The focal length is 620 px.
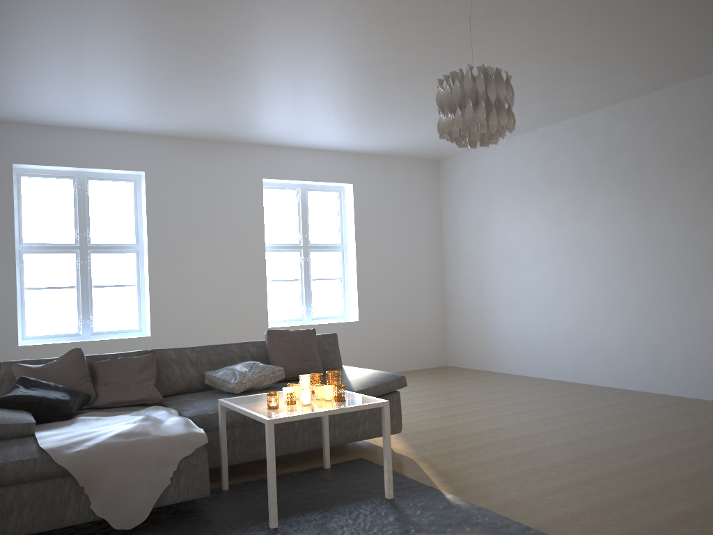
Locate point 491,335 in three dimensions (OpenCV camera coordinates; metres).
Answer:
(1.66, 0.72, 7.62)

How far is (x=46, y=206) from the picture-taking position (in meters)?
6.17

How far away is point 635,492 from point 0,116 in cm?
585

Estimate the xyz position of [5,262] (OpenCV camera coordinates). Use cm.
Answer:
(-327, -14, 574)

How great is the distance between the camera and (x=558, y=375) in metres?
6.74

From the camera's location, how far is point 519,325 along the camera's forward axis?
721 cm

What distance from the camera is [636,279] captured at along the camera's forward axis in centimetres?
589

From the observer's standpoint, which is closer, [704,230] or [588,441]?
[588,441]

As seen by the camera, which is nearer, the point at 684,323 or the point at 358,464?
the point at 358,464

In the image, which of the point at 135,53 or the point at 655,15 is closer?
the point at 655,15

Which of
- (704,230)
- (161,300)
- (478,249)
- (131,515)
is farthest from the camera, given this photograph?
(478,249)

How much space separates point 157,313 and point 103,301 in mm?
570

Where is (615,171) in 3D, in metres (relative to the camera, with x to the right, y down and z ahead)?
(2.54, -1.04, 6.06)

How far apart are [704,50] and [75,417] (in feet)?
16.6

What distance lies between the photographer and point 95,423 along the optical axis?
320 centimetres

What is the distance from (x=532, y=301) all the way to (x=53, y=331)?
510cm

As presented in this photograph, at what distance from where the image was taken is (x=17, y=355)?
5.76 metres

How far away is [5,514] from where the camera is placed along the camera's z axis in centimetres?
260

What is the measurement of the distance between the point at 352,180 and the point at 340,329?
1.85 m

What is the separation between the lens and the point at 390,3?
369cm

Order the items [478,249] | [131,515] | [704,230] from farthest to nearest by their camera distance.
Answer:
[478,249], [704,230], [131,515]

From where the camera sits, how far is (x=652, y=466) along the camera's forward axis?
11.6 feet

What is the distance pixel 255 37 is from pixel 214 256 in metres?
3.12
